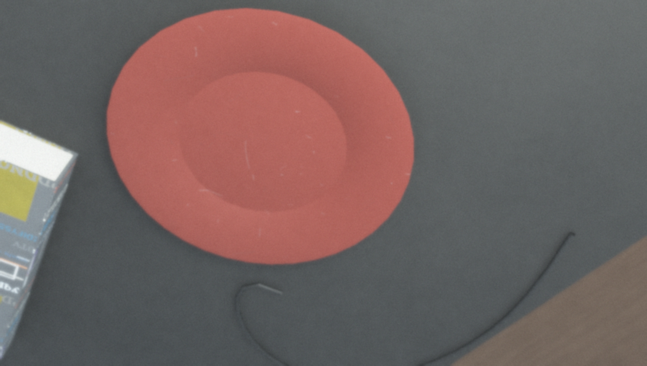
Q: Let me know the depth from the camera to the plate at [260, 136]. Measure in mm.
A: 320 millimeters
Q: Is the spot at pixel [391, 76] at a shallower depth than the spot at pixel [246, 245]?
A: yes
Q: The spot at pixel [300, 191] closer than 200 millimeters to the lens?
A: no
